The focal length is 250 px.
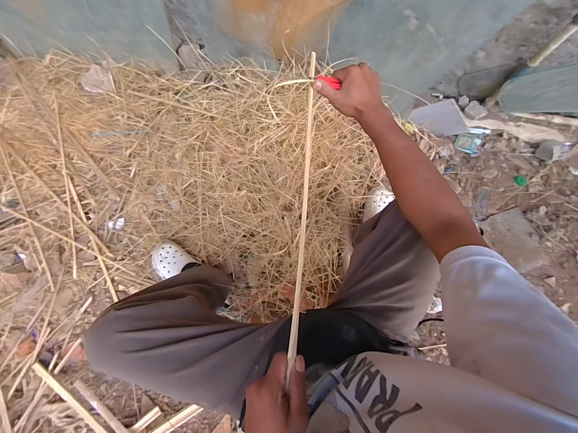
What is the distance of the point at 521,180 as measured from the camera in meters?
0.972

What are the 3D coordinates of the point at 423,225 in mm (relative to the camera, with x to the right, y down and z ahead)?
(218, 15, 409)

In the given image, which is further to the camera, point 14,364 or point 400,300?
point 14,364

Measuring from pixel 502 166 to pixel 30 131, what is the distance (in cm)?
176.1

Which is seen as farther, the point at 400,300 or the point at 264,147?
the point at 264,147

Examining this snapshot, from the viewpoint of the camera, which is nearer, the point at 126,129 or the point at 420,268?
the point at 420,268

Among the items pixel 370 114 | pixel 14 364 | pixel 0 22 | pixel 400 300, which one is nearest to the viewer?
pixel 370 114

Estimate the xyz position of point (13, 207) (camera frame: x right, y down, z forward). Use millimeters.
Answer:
(-940, -31, 862)

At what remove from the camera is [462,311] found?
29.6 centimetres

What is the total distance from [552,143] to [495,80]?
33.7 centimetres

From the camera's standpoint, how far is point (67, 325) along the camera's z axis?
0.801 m

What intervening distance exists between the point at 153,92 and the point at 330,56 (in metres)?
0.689

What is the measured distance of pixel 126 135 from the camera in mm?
948

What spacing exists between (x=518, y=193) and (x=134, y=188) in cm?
143.9

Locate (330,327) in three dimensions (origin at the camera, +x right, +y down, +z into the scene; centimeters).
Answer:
(7.7, 20.6, 46.8)

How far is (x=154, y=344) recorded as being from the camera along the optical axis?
16.96 inches

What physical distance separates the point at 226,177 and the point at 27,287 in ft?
2.370

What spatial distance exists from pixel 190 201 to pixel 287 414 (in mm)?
751

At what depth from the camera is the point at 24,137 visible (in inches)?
35.86

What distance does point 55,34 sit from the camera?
3.015 ft

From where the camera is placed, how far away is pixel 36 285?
0.815 m

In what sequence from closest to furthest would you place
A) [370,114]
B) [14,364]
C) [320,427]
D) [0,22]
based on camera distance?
[320,427] < [370,114] < [14,364] < [0,22]

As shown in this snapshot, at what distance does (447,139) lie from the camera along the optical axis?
3.249ft
